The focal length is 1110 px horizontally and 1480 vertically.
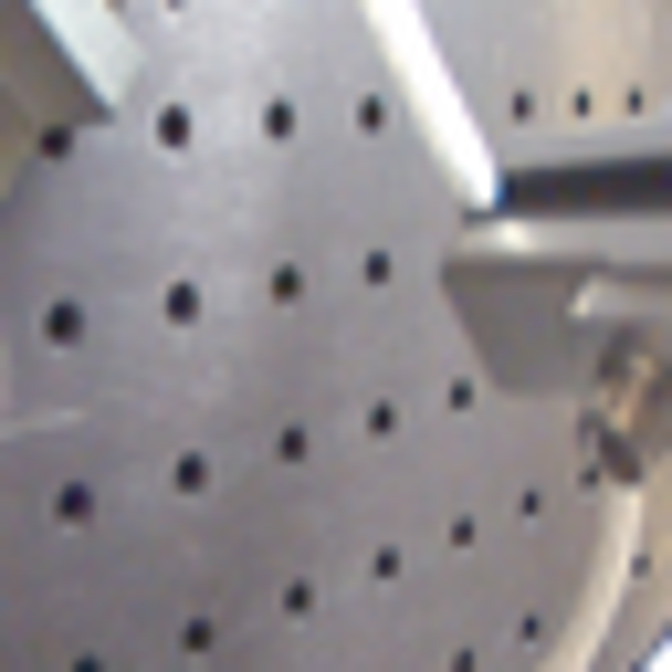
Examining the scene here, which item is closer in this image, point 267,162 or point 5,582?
point 5,582

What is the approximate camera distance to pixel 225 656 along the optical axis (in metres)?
0.216

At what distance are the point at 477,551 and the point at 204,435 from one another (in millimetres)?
83

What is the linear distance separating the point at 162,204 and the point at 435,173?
0.071 meters

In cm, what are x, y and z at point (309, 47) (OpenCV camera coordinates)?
(-0.5, -4.4, 22.0)

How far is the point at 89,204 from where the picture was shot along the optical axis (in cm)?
19.1

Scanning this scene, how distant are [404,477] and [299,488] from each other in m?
0.030

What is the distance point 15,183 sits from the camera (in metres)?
0.181

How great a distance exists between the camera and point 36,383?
0.186 metres

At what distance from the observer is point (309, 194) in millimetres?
223

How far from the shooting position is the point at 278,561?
0.223m

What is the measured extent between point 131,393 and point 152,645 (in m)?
0.037

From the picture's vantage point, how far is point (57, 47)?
0.515 ft

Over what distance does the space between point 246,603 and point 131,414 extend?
4.0 cm

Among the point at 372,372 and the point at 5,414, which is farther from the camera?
the point at 372,372

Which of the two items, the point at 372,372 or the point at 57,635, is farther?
the point at 372,372

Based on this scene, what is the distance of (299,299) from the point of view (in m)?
0.222

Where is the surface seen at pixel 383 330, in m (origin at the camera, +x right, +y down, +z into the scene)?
(0.010, -0.001, 0.238)

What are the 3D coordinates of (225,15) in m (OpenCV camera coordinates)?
(-0.021, -0.046, 0.207)

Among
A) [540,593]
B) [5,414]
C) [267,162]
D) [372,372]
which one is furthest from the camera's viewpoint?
[540,593]

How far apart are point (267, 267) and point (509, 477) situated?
0.084m

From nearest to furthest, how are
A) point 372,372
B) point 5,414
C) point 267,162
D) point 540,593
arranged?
1. point 5,414
2. point 267,162
3. point 372,372
4. point 540,593

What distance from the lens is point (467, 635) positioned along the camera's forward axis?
26.2cm
